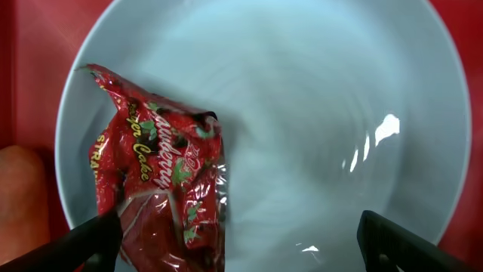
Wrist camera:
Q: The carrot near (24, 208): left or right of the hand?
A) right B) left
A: B)
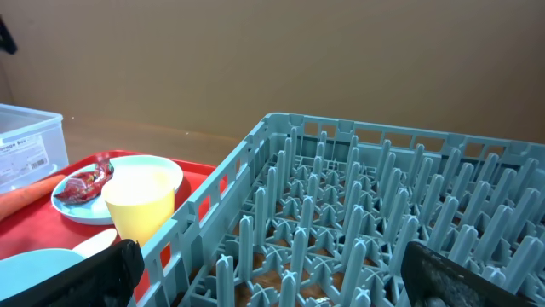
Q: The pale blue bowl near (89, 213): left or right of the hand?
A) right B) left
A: B)
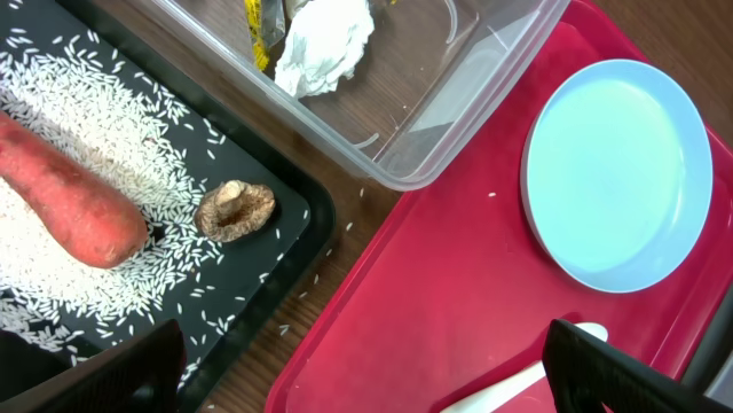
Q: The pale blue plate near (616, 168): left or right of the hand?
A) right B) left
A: A)
